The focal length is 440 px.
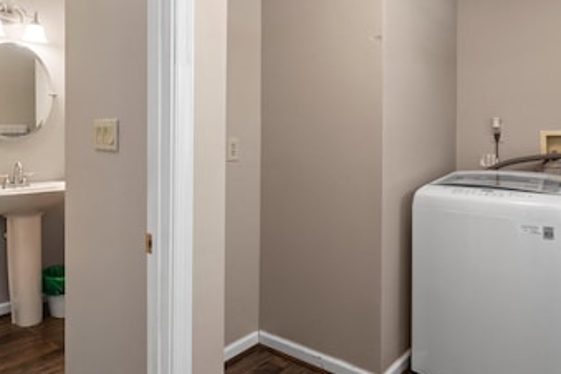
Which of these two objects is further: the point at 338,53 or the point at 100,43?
the point at 338,53

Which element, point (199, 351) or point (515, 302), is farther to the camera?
point (515, 302)

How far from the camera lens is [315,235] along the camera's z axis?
229cm

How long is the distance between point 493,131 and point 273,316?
1.66m

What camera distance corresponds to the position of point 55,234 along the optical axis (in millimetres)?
3253

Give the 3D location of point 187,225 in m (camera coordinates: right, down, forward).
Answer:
(-0.25, 0.10, 1.27)

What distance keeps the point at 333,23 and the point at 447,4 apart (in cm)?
87

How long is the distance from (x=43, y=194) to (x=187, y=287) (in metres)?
1.86

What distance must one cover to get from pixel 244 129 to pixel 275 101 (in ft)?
0.75

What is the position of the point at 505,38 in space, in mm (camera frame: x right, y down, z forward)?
(1337, -875, 2378)

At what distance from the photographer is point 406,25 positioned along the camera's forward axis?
2018 mm

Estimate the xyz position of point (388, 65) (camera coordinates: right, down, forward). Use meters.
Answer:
(0.50, -0.56, 1.92)

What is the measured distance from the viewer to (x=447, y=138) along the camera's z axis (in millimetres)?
2546

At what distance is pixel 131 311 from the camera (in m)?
1.53

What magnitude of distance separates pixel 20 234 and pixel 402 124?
7.69 ft

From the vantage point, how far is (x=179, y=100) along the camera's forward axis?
3.93 feet

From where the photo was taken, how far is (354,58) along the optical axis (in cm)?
199

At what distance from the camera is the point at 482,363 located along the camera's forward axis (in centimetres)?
193

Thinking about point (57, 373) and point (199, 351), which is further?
point (57, 373)

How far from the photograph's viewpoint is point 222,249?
4.59 ft

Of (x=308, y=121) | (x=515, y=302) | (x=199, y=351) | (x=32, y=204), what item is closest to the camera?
(x=199, y=351)

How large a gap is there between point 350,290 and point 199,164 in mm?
1203

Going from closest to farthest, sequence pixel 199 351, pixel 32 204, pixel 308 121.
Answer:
pixel 199 351, pixel 308 121, pixel 32 204
